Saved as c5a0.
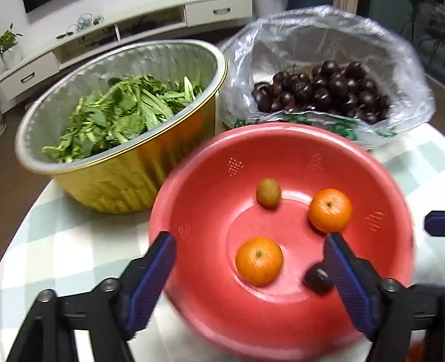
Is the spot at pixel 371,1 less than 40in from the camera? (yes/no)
No
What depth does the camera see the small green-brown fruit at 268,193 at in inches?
8.6in
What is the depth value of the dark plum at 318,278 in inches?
6.4in
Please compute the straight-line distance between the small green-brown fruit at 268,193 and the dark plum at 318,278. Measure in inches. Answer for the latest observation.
3.5in
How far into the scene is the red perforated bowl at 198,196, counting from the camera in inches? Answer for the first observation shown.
8.0in
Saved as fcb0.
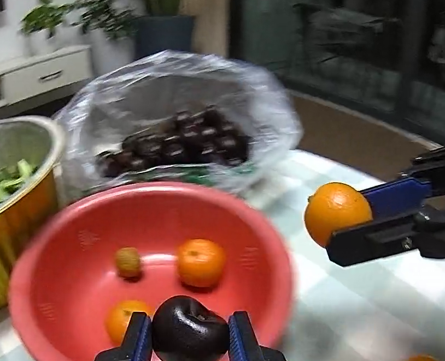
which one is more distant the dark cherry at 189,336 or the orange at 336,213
The orange
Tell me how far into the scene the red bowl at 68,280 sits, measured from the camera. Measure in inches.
9.6in
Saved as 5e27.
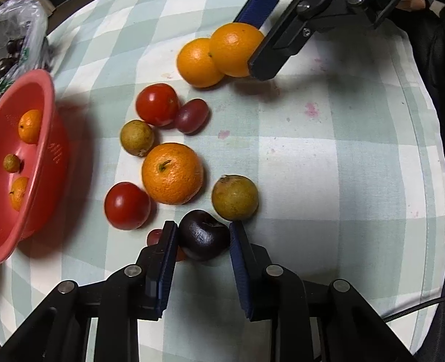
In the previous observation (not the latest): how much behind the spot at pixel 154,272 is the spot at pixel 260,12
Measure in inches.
97.2in
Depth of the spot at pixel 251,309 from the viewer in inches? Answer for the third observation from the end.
6.5in
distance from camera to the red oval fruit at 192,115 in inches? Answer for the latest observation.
5.8in
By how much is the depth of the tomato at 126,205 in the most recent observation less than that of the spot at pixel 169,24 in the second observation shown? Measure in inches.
74.8in
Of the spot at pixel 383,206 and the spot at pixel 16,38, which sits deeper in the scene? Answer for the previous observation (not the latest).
The spot at pixel 16,38
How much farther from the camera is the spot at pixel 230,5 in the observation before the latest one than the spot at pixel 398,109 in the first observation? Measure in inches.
94.4in
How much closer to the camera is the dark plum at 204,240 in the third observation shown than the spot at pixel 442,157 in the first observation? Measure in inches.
5.1in
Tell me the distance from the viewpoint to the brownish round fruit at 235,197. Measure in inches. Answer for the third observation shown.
4.7in
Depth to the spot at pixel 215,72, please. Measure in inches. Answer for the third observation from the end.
9.1in
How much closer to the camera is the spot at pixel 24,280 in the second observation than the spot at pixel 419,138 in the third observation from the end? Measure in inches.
3.2in
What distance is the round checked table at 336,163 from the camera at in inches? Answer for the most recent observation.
5.3in
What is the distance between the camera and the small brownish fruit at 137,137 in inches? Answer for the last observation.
5.6in
